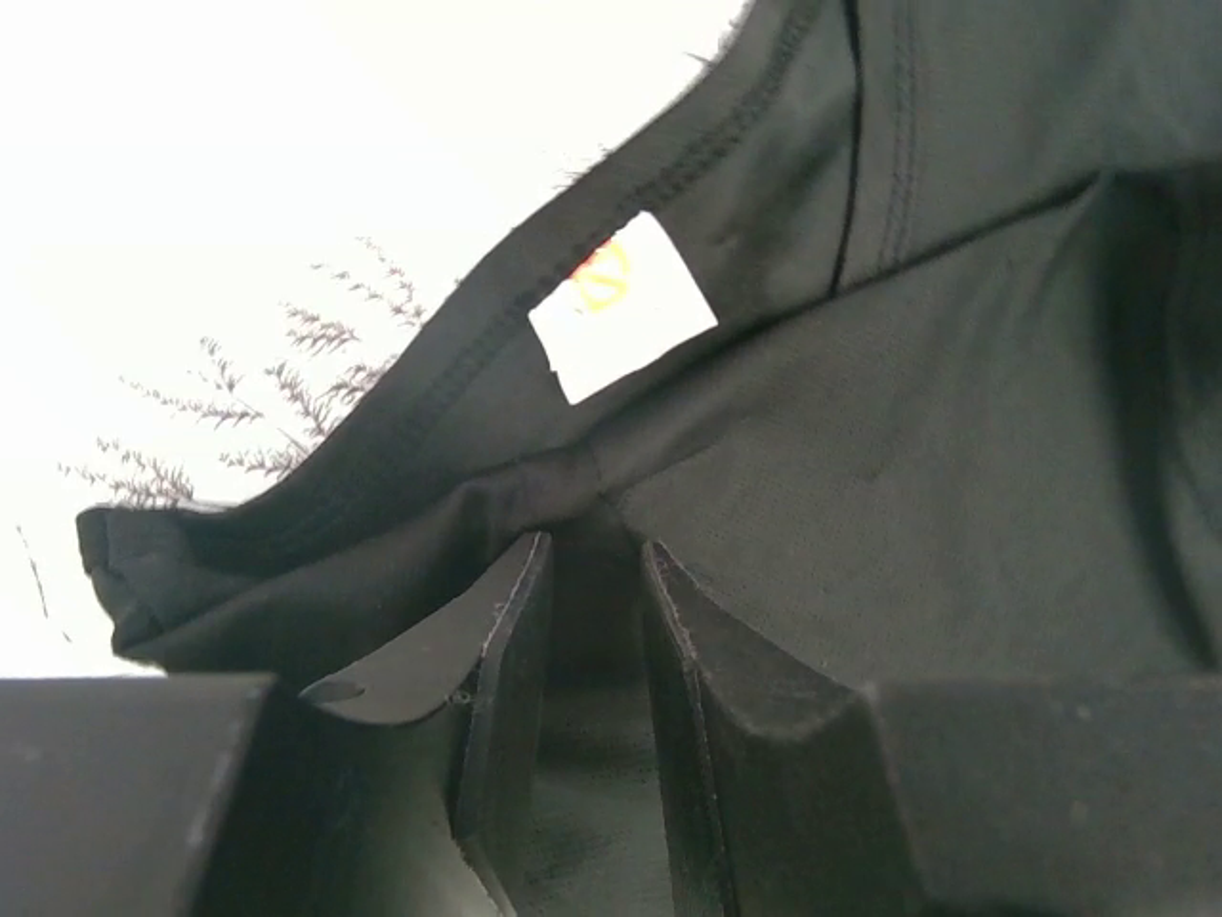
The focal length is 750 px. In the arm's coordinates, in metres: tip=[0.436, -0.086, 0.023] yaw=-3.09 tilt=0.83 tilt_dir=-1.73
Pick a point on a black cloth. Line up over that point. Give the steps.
Black cloth: at (930, 457)
Spot straight below the gripper: (582, 550)
Gap right in the image ~ 0.084 m
Gap up in the image ~ 0.018 m
Image right, in the arm's axes = (cos(yaw), sin(yaw)) = (cos(-3.09), sin(-3.09)) = (-0.999, -0.052)
Image up, in the arm's axes = (-sin(yaw), cos(yaw)) = (0.052, -0.999)
Move = gap right * image right + gap up * image up = 0.084 * (-0.999, -0.052) + 0.018 * (0.052, -0.999) = (-0.083, -0.022) m
Target = tip + move = (0.436, -0.086) + (-0.083, -0.022) = (0.353, -0.108) m
Length of the move = sqrt((-0.083)**2 + (-0.022)**2) = 0.086 m
Lined up before the move (within 0.02 m)? 0.086 >= 0.02, so no
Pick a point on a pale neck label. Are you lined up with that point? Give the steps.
Pale neck label: at (634, 304)
Spot straight below the gripper: (582, 550)
Gap right in the image ~ 0.011 m
Gap up in the image ~ 0.050 m
Image right, in the arm's axes = (cos(yaw), sin(yaw)) = (cos(-3.09), sin(-3.09)) = (-0.999, -0.052)
Image up, in the arm's axes = (-sin(yaw), cos(yaw)) = (0.052, -0.999)
Move = gap right * image right + gap up * image up = 0.011 * (-0.999, -0.052) + 0.050 * (0.052, -0.999) = (-0.008, -0.051) m
Target = tip + move = (0.436, -0.086) + (-0.008, -0.051) = (0.428, -0.137) m
Length of the move = sqrt((-0.008)**2 + (-0.051)**2) = 0.052 m
Lined up (within 0.02 m)? 0.052 >= 0.02, so no
